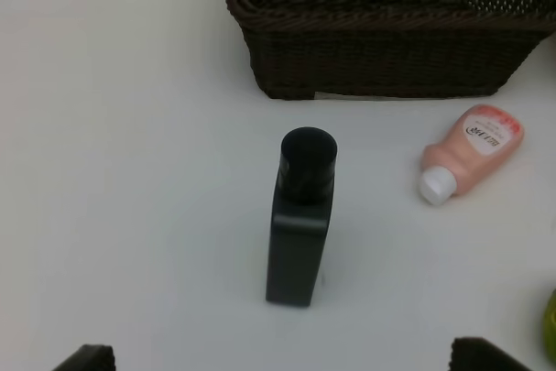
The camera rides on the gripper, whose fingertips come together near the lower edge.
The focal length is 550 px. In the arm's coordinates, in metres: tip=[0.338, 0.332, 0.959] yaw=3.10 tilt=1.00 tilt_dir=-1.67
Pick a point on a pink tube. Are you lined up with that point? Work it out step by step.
Pink tube: pixel (473, 147)
Where the gripper would land if lowered straight down: below the image
Gap right in the image ≈ 0.190 m
Gap up in the image ≈ 0.266 m
Image right, in the arm's axes = (cos(yaw), sin(yaw)) = (cos(3.10), sin(3.10)) = (-0.999, 0.042)
Image up, in the arm's axes = (-sin(yaw), cos(yaw)) = (-0.042, -0.999)
Move = gap right × image right + gap up × image up = 0.190 × (-0.999, 0.042) + 0.266 × (-0.042, -0.999) = (-0.201, -0.258) m
New position = tip + move = (0.338, 0.332) + (-0.201, -0.258) = (0.137, 0.074) m
Length of the move = √((-0.201)² + (-0.258)²) = 0.327 m
Lined up (within 0.02 m)? 0.327 ≥ 0.02, so no
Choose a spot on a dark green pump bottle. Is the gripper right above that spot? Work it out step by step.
Dark green pump bottle: pixel (299, 238)
Where the gripper would land if lowered straight down: below the image
Gap right in the image ≈ 0.031 m
Gap up in the image ≈ 0.128 m
Image right, in the arm's axes = (cos(yaw), sin(yaw)) = (cos(3.10), sin(3.10)) = (-0.999, 0.042)
Image up, in the arm's axes = (-sin(yaw), cos(yaw)) = (-0.042, -0.999)
Move = gap right × image right + gap up × image up = 0.031 × (-0.999, 0.042) + 0.128 × (-0.042, -0.999) = (-0.036, -0.127) m
New position = tip + move = (0.338, 0.332) + (-0.036, -0.127) = (0.302, 0.205) m
Length of the move = √((-0.036)² + (-0.127)²) = 0.132 m
Lined up (within 0.02 m)? 0.132 ≥ 0.02, so no
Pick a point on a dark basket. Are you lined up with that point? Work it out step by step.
Dark basket: pixel (382, 64)
Where the gripper would land if lowered straight down: below the image
Gap right in the image ≈ 0.121 m
Gap up in the image ≈ 0.348 m
Image right, in the arm's axes = (cos(yaw), sin(yaw)) = (cos(3.10), sin(3.10)) = (-0.999, 0.042)
Image up, in the arm's axes = (-sin(yaw), cos(yaw)) = (-0.042, -0.999)
Move = gap right × image right + gap up × image up = 0.121 × (-0.999, 0.042) + 0.348 × (-0.042, -0.999) = (-0.135, -0.343) m
New position = tip + move = (0.338, 0.332) + (-0.135, -0.343) = (0.203, -0.011) m
Length of the move = √((-0.135)² + (-0.343)²) = 0.369 m
Lined up (within 0.02 m)? 0.369 ≥ 0.02, so no
